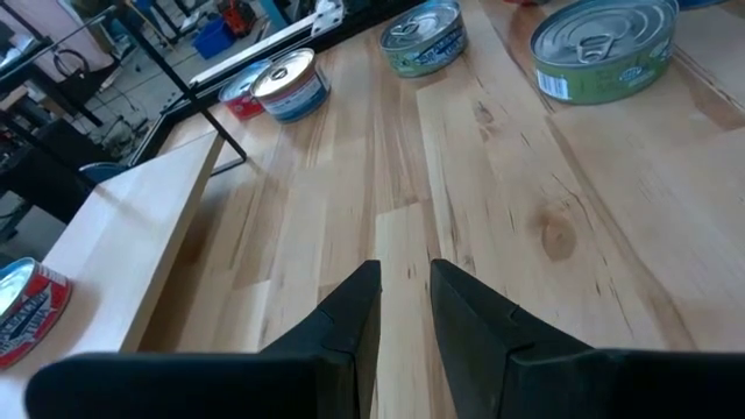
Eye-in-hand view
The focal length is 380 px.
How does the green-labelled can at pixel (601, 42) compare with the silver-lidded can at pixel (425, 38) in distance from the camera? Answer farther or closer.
closer
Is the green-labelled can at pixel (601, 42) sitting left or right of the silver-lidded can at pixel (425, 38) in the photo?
right
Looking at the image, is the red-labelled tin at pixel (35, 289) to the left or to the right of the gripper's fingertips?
left
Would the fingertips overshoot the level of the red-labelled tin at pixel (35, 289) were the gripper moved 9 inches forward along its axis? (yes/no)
yes
